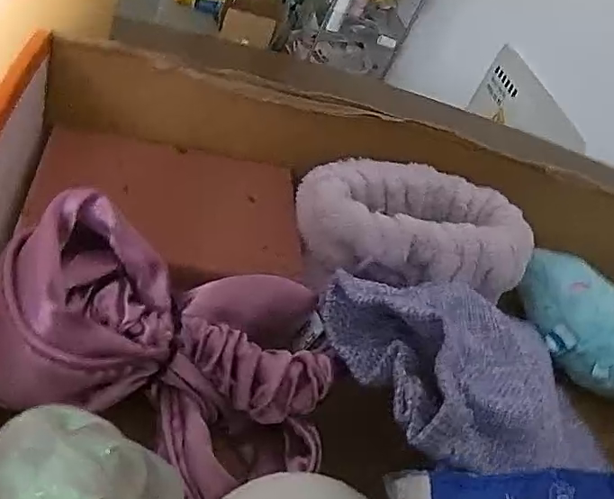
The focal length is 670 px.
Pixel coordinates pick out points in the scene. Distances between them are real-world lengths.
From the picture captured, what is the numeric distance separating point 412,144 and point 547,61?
3.581 ft

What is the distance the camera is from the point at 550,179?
292 millimetres

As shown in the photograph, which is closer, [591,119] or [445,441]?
[445,441]

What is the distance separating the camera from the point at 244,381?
181 mm

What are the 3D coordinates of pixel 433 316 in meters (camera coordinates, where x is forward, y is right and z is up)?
(0.186, 0.035, -0.019)

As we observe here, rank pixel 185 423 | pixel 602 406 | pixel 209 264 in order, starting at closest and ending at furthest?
pixel 185 423 → pixel 209 264 → pixel 602 406

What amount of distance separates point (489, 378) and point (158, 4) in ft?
8.426

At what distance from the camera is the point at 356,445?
21.2 centimetres

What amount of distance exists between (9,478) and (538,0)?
1424 mm

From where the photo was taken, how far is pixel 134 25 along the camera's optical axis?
414 mm

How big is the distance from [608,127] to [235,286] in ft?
3.268

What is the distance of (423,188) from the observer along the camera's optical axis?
10.28 inches

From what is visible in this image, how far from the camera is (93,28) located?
0.294 metres

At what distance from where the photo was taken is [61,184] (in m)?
0.225

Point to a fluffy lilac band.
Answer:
[414, 213]

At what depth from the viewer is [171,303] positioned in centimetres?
18.8

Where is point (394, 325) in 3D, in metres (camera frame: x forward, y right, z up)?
(0.185, 0.024, -0.021)

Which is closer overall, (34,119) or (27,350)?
(27,350)

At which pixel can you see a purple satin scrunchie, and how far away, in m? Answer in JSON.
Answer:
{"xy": [108, 313], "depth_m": 0.171}
